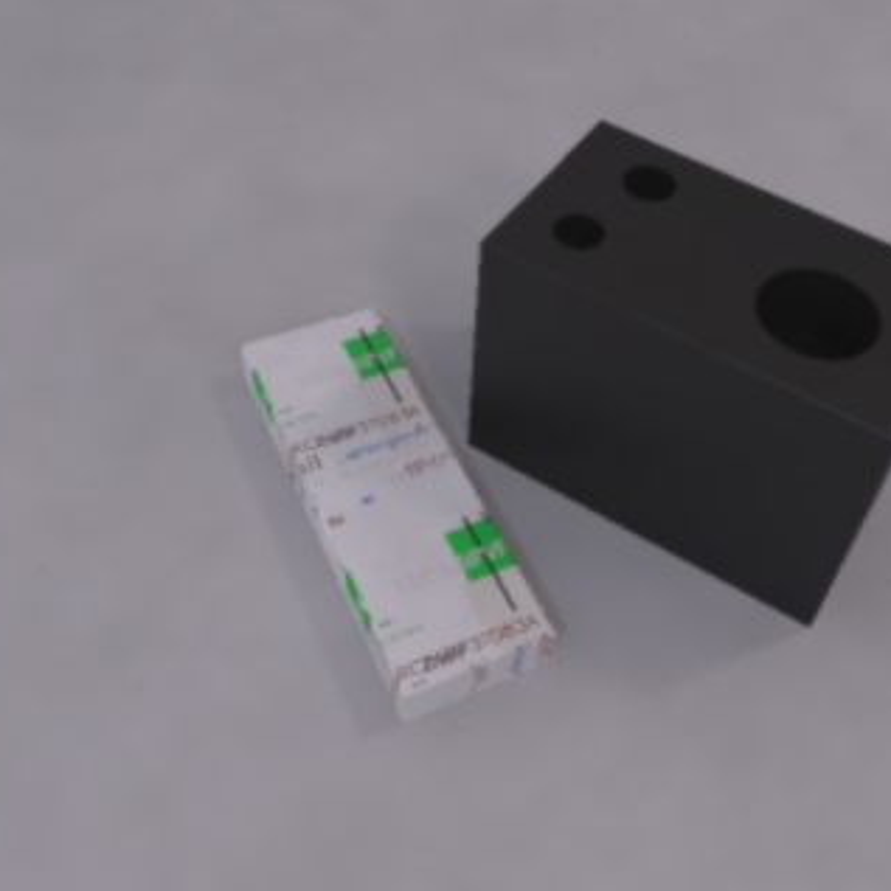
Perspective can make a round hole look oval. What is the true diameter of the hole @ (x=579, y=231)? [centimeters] 1.3
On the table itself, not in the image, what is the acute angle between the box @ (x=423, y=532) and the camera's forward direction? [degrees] 26
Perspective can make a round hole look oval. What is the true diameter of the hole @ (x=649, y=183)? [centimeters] 1.4
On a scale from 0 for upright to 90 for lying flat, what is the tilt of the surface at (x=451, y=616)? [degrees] 90
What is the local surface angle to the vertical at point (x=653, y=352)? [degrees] 0
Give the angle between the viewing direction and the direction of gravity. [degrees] 38
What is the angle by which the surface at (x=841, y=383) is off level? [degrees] 0
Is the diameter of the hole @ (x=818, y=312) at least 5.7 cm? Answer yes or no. No.
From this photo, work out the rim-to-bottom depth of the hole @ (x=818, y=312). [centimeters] 2.0
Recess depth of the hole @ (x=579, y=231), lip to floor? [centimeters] 0.8
